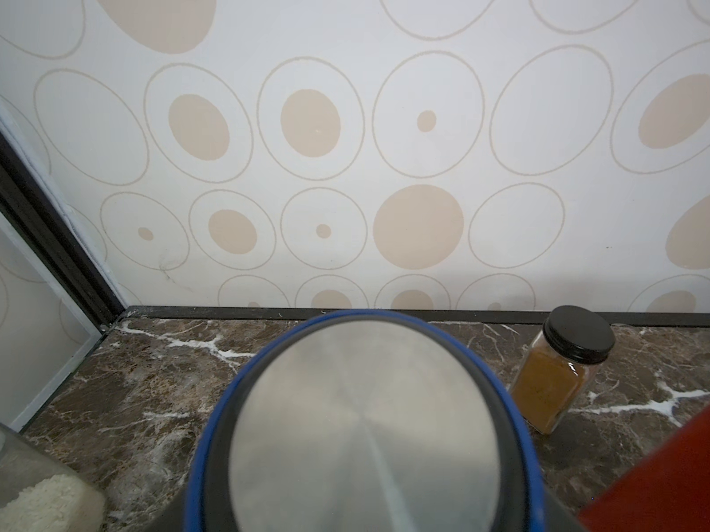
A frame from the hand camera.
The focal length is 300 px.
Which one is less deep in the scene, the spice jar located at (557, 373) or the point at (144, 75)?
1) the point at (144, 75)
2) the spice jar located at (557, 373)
2

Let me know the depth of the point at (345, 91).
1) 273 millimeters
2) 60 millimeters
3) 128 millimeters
1

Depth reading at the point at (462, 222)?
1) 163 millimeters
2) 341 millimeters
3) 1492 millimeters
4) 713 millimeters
2

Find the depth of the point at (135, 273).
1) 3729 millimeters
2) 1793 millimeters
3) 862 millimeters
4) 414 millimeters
4

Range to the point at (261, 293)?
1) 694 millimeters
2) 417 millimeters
2

